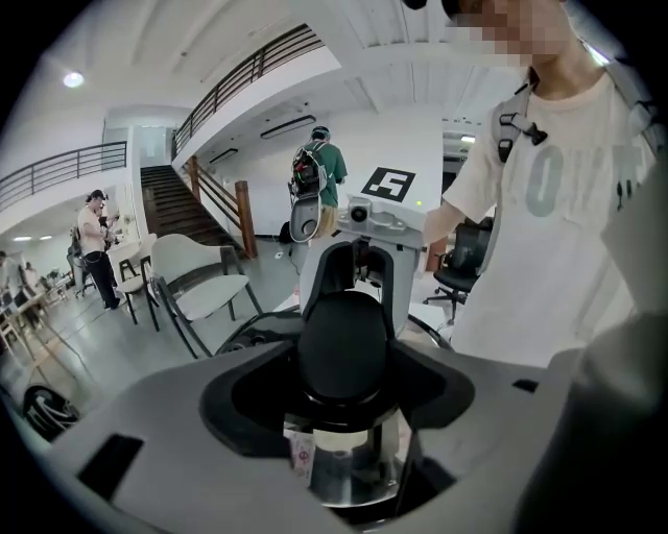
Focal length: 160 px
### Estimate the true distance between the point near column 343, row 349 and pixel column 316, row 319. Answer in feet.
roughly 0.1 ft

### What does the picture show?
A fisheye view past a grey and black gripper shows a bright indoor space with a staircase, chairs and several people, including one in a white shirt close by on the right.

### Tell me if pixel column 316, row 319 is beyond 0.2 ft from the camera.
yes

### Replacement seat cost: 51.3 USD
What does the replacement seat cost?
The replacement seat costs 51.3 USD.

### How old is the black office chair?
I can't tell the chair's age from the photo.

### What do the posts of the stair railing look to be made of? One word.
Wood

### What's the depth of the point near column 343, row 349 in this frame? Answer in feet.
roughly 0.3 ft

